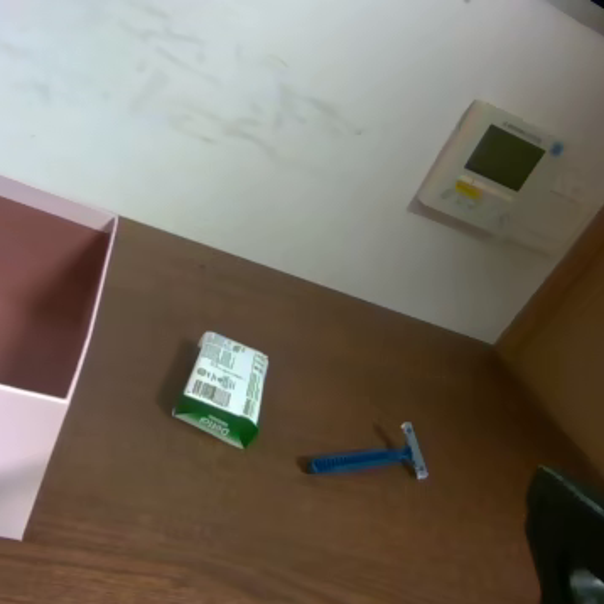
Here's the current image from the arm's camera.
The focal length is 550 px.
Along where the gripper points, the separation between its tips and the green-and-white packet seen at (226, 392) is 24.1 cm.
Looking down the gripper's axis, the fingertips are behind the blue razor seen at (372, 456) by 25.8 cm.
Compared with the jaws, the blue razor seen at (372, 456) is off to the right.
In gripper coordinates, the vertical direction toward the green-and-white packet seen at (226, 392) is down.
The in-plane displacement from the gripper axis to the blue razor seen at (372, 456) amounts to 10.2 cm right and 20.7 cm down.
